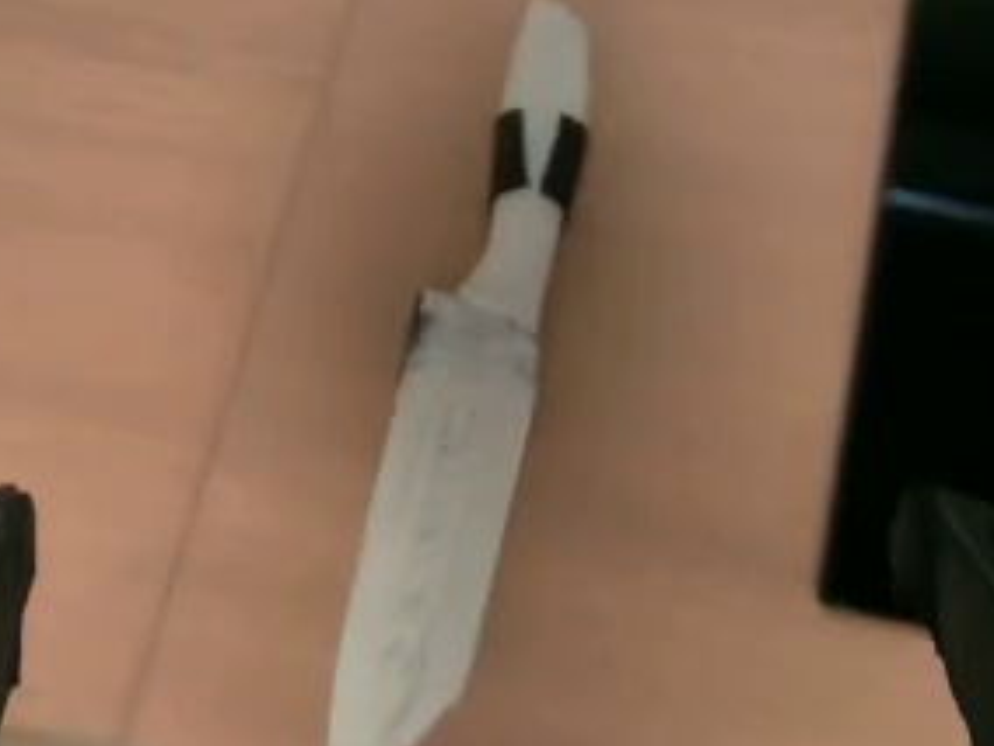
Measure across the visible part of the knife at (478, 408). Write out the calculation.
Real size ~ 4.3 cm
Endpoints: (401, 390), (531, 421)
Size in the image = sqrt((531 - 401)**2 + (421 - 390)**2) = 134 px
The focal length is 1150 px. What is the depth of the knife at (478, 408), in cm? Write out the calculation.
Depth = focal length * real size / size in the image = 1150 * 4.3 / 134 = 36.9 cm
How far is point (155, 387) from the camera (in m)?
0.389
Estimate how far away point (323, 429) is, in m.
0.383
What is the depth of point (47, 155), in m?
0.413
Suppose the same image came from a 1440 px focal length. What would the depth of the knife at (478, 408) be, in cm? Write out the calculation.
Depth = focal length * real size / size in the image = 1440 * 4.3 / 134 = 46.2 cm
